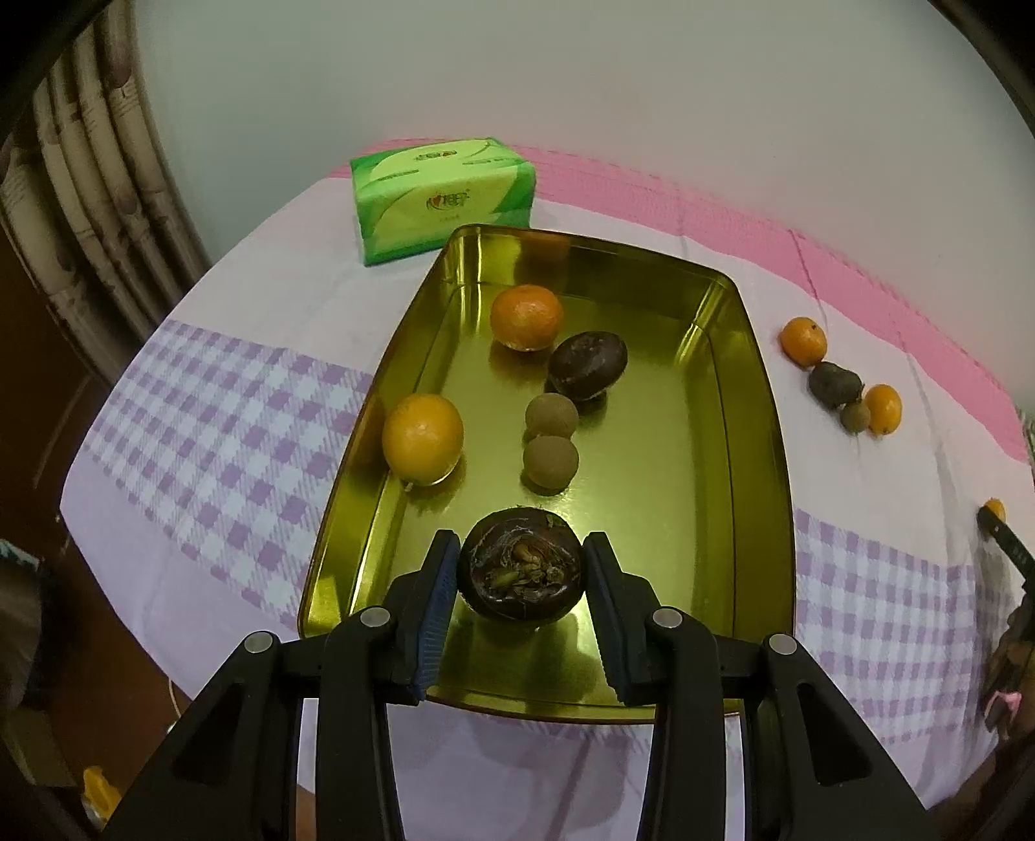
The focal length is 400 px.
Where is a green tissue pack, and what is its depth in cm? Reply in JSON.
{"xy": [414, 194], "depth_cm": 22.7}
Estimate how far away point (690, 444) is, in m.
0.200
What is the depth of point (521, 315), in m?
0.199
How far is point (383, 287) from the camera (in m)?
0.249
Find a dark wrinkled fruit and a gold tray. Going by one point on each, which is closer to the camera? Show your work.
Dark wrinkled fruit: pixel (519, 570), depth ~ 9.9 cm
Gold tray: pixel (680, 474), depth ~ 19.1 cm
Depths: 9.9 < 19.1
Closer to the camera: dark wrinkled fruit
